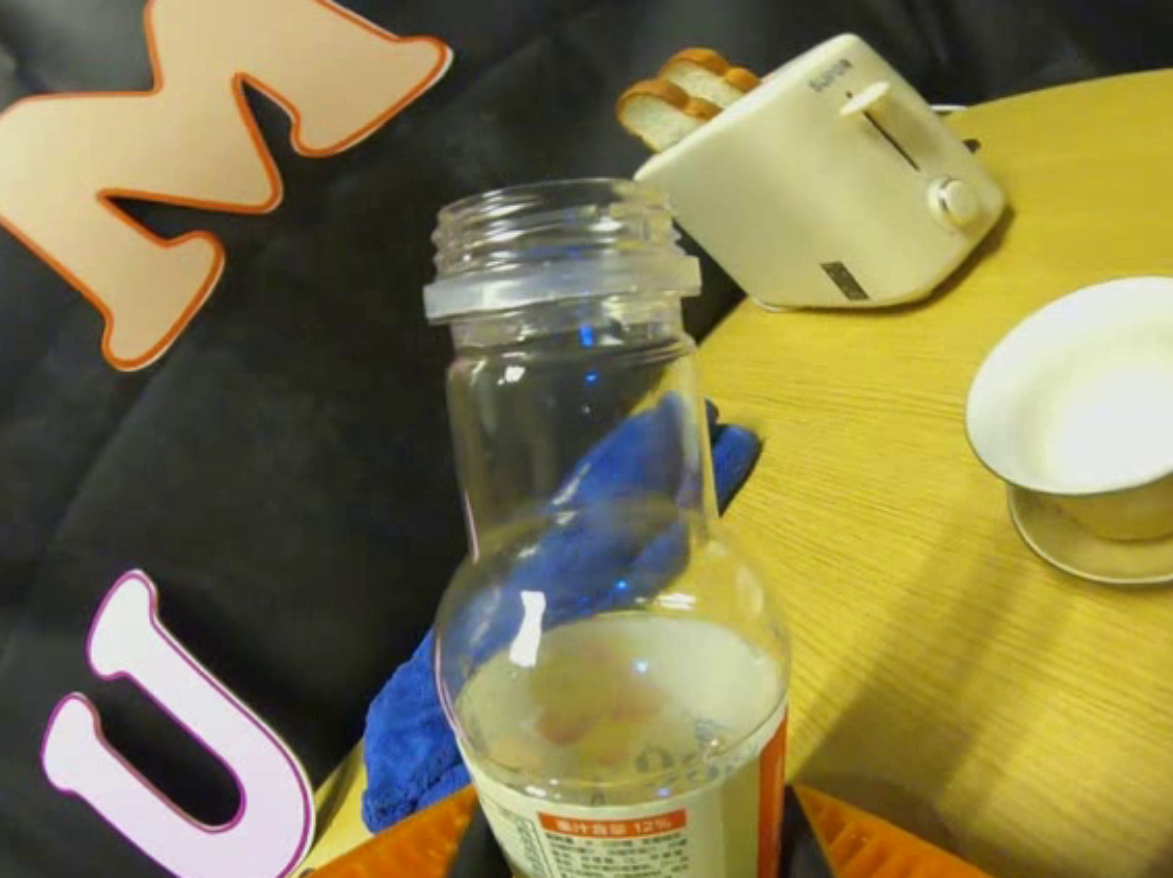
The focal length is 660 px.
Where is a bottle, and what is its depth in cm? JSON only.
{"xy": [613, 654], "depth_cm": 8.8}
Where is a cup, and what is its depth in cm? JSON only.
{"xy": [1120, 385], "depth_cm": 17.0}
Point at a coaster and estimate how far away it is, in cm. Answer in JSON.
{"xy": [1157, 561], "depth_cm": 14.4}
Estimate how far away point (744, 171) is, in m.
0.307
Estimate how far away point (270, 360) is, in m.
0.412
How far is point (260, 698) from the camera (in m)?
0.482
